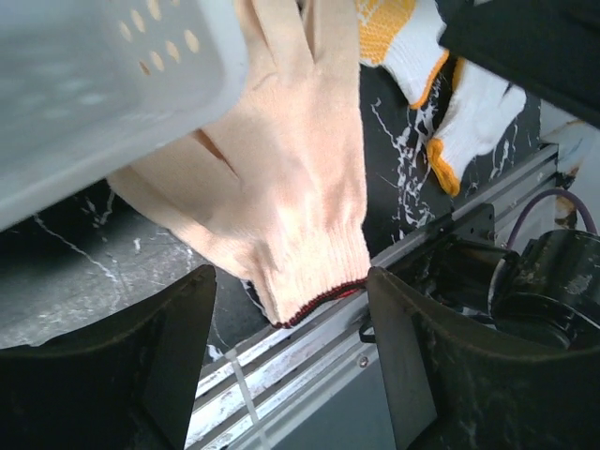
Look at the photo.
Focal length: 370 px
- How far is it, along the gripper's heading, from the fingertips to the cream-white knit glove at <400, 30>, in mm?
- The cream-white knit glove at <400, 30>: 204 mm.
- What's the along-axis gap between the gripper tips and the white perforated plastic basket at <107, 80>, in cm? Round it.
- Around 8 cm to go.
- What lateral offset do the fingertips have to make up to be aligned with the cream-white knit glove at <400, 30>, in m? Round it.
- Maybe 0.08 m right.
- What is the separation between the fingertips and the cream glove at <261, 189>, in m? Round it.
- 0.07 m in a straight line.
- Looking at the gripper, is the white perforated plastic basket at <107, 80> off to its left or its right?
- The white perforated plastic basket at <107, 80>? left.
